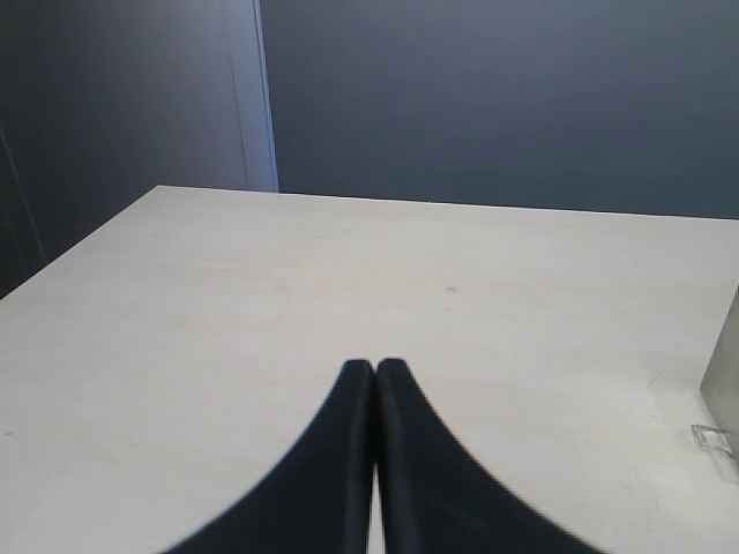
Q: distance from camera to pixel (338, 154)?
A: 103.4 centimetres
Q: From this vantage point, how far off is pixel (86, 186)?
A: 119.3 centimetres
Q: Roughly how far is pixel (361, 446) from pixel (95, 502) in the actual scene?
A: 31.9 centimetres
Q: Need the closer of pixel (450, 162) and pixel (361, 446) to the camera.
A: Pixel (361, 446)
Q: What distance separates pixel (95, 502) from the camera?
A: 33.6 centimetres
